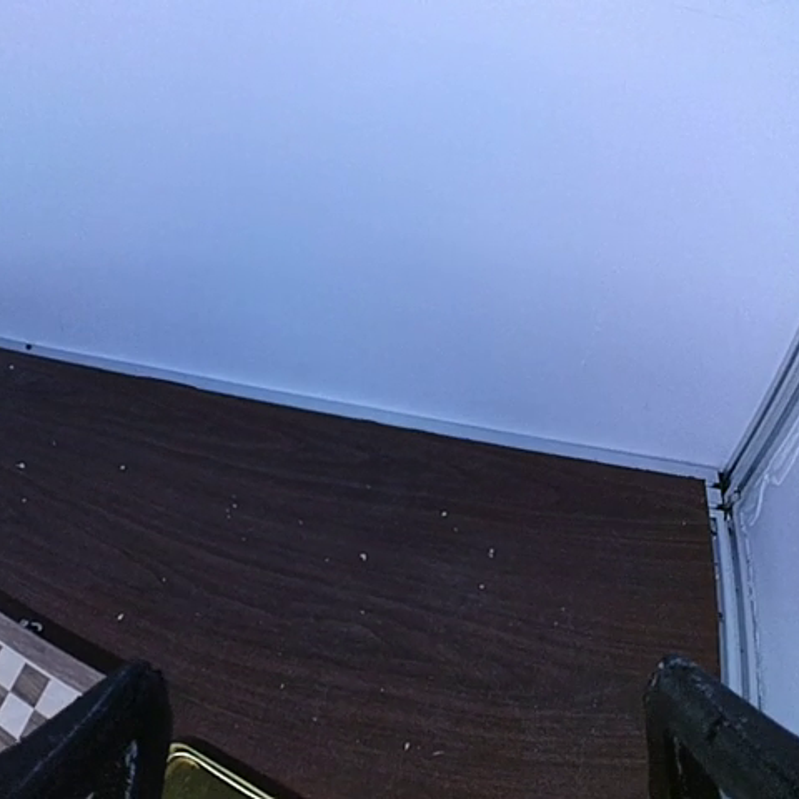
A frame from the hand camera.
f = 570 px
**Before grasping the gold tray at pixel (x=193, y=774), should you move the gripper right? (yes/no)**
no

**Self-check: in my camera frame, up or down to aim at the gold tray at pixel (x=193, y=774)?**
down

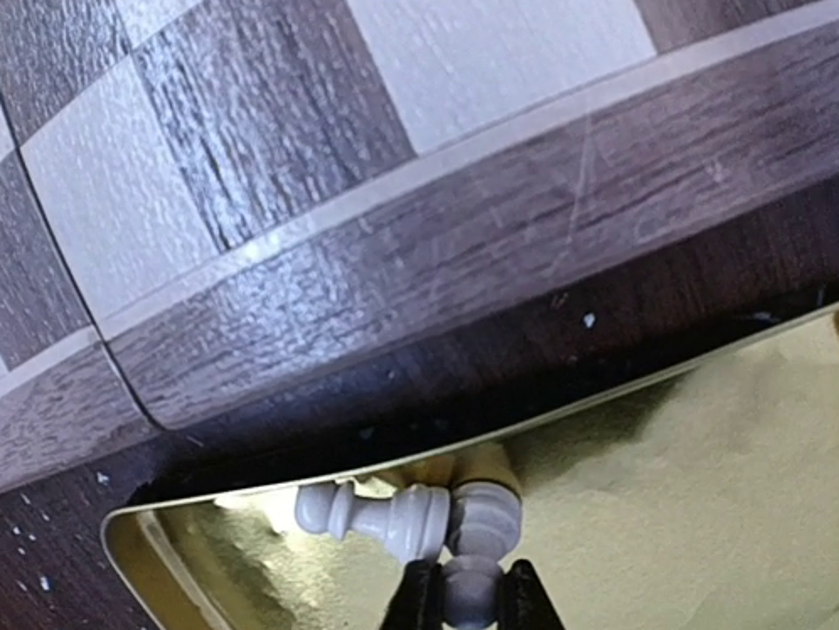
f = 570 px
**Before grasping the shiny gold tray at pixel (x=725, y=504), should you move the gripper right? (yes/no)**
yes

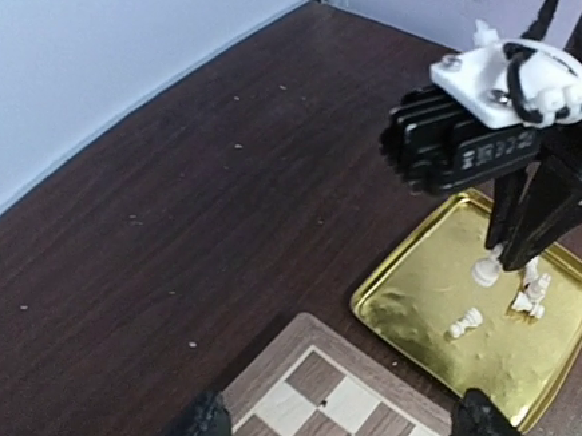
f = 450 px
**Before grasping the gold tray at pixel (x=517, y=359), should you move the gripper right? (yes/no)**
yes

